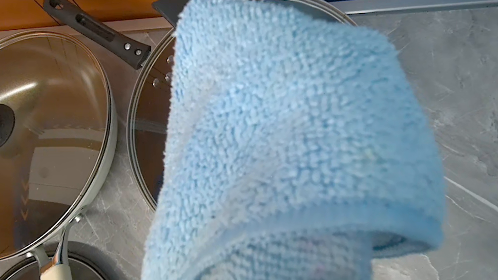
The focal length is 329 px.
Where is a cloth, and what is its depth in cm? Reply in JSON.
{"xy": [286, 167], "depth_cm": 7.3}
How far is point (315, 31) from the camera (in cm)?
8.4
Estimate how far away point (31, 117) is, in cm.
52.1
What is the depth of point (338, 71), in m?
0.08
